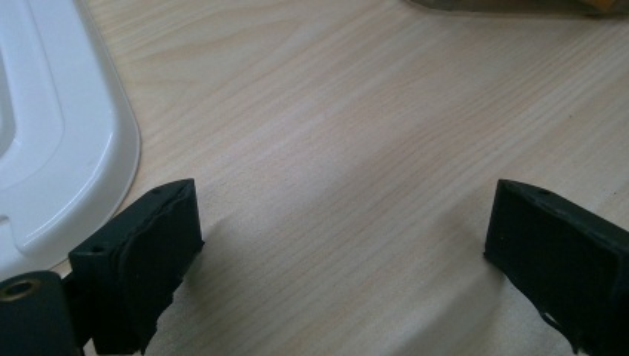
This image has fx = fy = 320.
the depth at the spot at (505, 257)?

The spot at (505, 257) sits about 0.082 meters away.

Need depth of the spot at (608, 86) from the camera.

0.128 meters from the camera.

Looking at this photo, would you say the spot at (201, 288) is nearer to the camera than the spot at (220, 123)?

yes

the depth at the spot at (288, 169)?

Somewhere near 0.114 meters.

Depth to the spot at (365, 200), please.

Close to 0.108 meters.

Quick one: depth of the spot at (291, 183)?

About 0.111 meters.

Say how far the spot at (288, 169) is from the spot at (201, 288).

Just about 0.047 meters.

